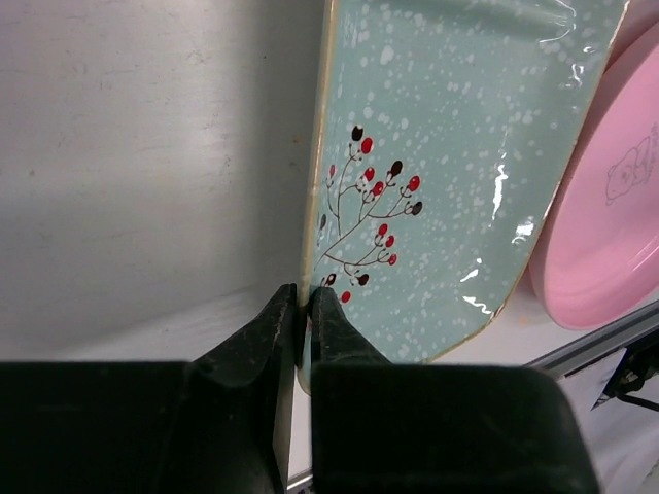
Given 12 centimeters, is the spot at pixel (579, 69) nearer the camera than that?
(A) No
(B) Yes
=> (A) No
Given 5.1 centimeters, is the spot at pixel (251, 77) nearer the camera than that?
(A) Yes
(B) No
=> (B) No
Given 9.8 centimeters, is the spot at pixel (588, 188) nearer the camera than that?
(A) No
(B) Yes
=> (A) No
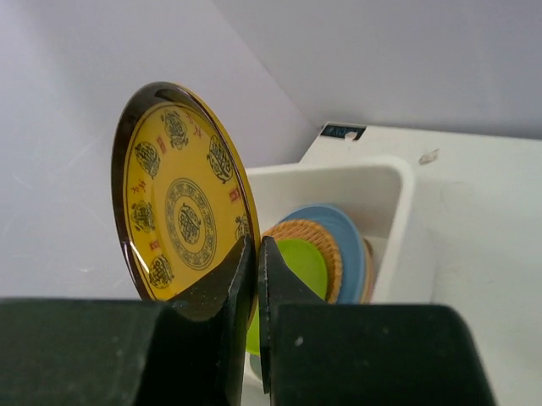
Given 15 centimeters, is the spot at pixel (349, 248) nearer the camera than that?
(A) No
(B) Yes
=> (A) No
Given 40 centimeters, is the spot at pixel (46, 247) nearer the camera than that?
(A) No
(B) Yes
=> (A) No
Given 30 centimeters, is the spot at pixel (284, 168) nearer the camera than that?
(A) Yes
(B) No
=> (B) No
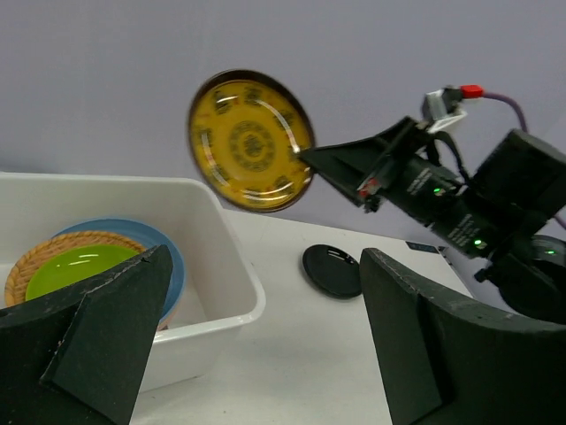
Given 3.7 centimeters, is the spot at pixel (71, 316) nearer the camera than that?
(A) No
(B) Yes
=> (A) No
Given 100 centimeters, is the spot at pixel (425, 40) nearer the camera than that?
(A) No
(B) Yes
=> (B) Yes
Given 92 centimeters, is the spot at pixel (107, 149) nearer the camera than that?
(A) No
(B) Yes
=> (B) Yes
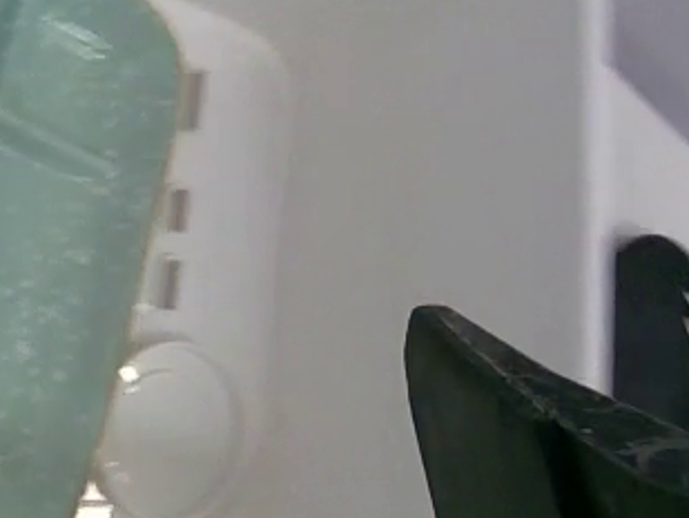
Given 40 centimeters, is the spot at pixel (527, 275) nearer the camera than that?
(A) No
(B) Yes
=> (B) Yes
Given 43 centimeters, is the spot at pixel (462, 146) nearer the camera than that?
(A) No
(B) Yes
=> (B) Yes
Given 20 centimeters, is the spot at pixel (228, 487) nearer the camera than that?
(A) Yes
(B) No
=> (B) No
